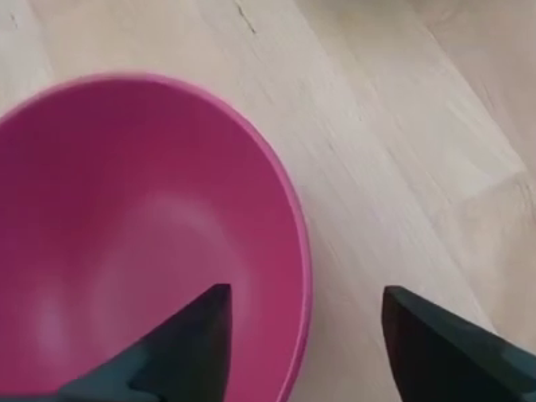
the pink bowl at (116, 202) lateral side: Left
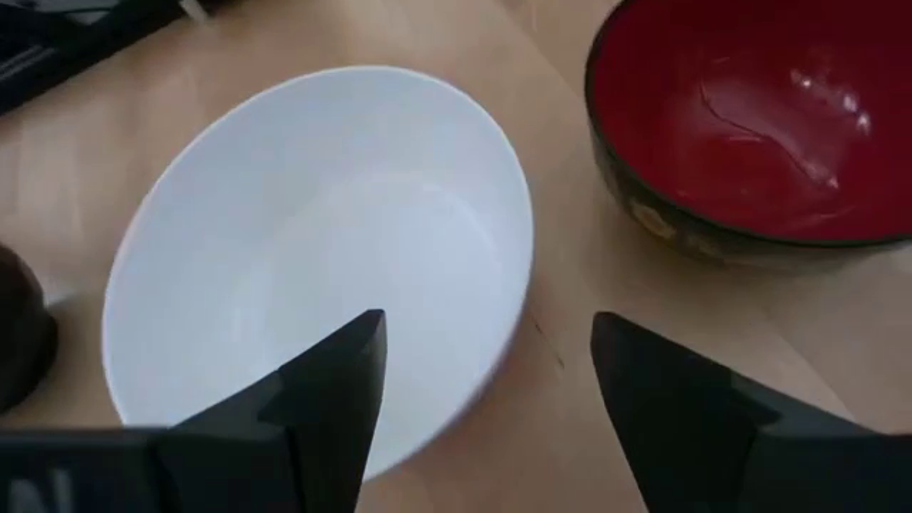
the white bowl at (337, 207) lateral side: Left
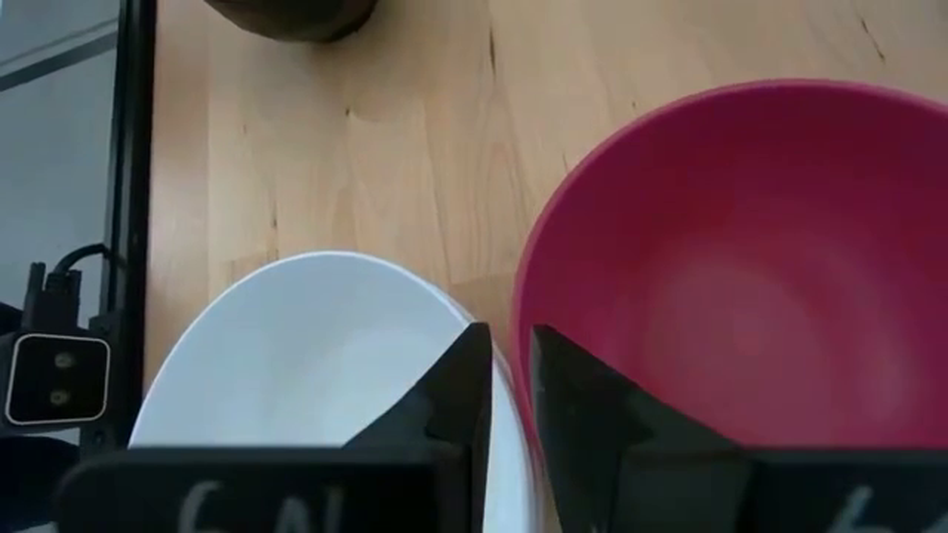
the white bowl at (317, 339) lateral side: Left
